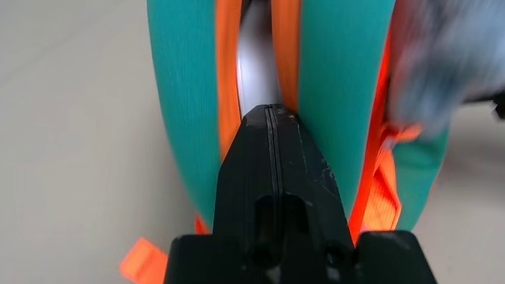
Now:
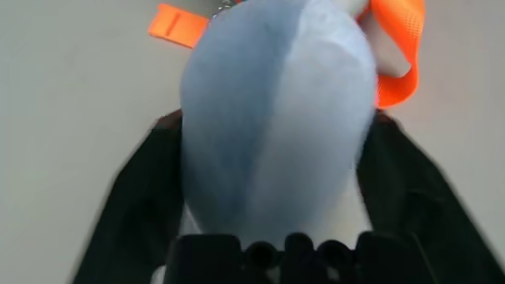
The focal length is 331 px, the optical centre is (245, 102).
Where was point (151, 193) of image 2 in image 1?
on the gripper
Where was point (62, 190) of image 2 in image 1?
out of view
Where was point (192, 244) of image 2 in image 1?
on the gripper
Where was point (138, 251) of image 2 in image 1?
on the gripper
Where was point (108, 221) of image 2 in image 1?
on the gripper
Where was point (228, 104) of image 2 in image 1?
out of view
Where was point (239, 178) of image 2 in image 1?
out of view
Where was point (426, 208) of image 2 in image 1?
on the gripper
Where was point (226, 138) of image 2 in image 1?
out of view
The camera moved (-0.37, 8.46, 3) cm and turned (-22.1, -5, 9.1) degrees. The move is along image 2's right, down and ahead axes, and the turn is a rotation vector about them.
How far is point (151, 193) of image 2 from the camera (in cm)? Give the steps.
In image 1: it moves with the camera, so can't triangulate
Depth by eye ≈ 7.7 cm
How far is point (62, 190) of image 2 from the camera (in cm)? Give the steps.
In image 1: out of view, so can't triangulate
Depth by eye ≈ 18.4 cm
